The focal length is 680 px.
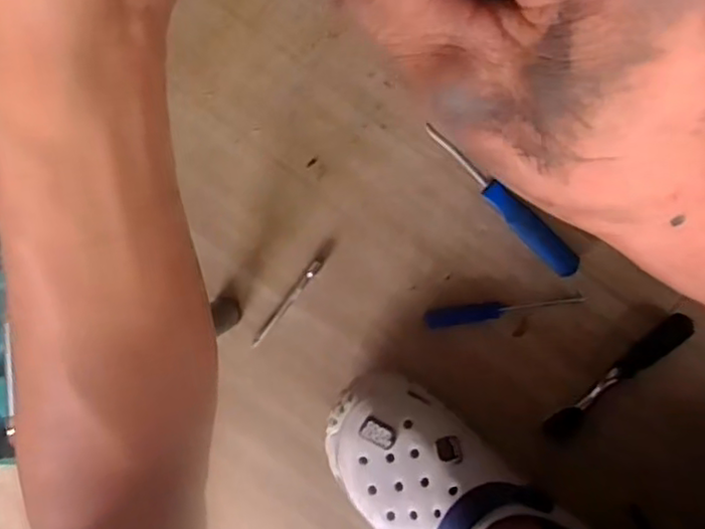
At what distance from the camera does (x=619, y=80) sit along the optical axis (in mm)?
127

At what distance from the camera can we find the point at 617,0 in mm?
116

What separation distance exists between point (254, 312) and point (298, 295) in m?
0.04

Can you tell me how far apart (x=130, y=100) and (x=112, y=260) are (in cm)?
5.7

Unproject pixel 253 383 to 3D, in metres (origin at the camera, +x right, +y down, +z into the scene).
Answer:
(-0.088, 0.106, 0.603)

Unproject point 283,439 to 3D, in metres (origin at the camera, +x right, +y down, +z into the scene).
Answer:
(-0.063, 0.158, 0.611)

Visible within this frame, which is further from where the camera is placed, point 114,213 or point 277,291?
point 277,291

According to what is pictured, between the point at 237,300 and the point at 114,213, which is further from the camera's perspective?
the point at 237,300

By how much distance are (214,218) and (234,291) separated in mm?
68

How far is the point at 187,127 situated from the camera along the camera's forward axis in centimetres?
58.1

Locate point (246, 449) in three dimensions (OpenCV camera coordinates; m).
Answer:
(-0.095, 0.165, 0.607)

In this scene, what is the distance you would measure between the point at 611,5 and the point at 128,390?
0.22 metres

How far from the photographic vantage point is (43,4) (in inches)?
6.23

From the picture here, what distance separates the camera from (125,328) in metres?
0.24

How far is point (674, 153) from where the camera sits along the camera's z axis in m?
0.14

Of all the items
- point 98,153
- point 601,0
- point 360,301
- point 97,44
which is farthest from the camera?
point 360,301

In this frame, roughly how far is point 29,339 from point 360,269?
361 mm

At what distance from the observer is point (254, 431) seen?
0.61 metres

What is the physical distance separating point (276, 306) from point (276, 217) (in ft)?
0.26

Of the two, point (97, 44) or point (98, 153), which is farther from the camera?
point (98, 153)

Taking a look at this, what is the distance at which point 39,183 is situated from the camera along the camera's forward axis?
0.20 m

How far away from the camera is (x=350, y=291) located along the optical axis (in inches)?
23.21

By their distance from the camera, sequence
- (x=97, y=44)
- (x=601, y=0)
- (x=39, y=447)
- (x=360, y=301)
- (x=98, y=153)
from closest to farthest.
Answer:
(x=601, y=0), (x=97, y=44), (x=98, y=153), (x=39, y=447), (x=360, y=301)
